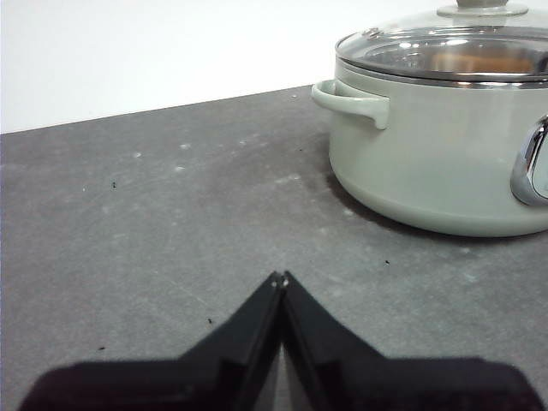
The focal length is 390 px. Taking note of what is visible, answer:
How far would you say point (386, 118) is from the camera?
0.295 meters

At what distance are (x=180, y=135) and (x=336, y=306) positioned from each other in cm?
40.6

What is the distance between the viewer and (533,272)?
0.296m

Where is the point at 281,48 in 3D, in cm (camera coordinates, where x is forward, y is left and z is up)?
(74.4, -0.2, 30.1)

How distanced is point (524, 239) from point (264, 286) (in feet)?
0.974

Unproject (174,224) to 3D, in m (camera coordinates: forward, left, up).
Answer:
(0.383, 0.104, -0.018)

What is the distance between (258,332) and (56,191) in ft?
1.480

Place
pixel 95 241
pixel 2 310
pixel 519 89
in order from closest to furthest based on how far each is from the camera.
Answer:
pixel 519 89
pixel 2 310
pixel 95 241

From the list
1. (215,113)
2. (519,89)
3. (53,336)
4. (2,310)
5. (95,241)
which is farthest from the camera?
(215,113)

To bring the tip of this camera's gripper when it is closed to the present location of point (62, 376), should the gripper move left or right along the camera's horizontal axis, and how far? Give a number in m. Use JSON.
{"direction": "left", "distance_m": 0.030}

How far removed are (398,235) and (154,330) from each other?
0.215 m

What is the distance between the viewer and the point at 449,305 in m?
0.274

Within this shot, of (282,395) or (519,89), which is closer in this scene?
(282,395)

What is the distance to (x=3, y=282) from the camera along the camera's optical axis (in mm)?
323

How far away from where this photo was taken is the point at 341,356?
79 millimetres

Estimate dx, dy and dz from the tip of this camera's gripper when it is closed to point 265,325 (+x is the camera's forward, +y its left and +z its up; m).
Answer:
(-0.038, 0.003, -0.002)

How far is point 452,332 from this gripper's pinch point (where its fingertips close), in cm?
17.6

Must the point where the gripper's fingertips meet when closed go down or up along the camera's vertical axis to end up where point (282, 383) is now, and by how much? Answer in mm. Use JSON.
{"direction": "down", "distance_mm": 79}

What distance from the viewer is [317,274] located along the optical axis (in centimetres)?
31.0

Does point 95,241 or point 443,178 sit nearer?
point 443,178

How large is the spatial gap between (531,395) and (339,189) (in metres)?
0.371

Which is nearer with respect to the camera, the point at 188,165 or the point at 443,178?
the point at 443,178

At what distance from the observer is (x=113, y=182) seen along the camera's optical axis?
468 mm

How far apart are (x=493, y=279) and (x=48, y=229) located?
0.404 meters

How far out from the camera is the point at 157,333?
0.269 metres

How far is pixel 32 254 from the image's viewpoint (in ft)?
1.163

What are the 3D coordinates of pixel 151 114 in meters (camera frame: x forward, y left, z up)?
(0.685, 0.225, 0.161)
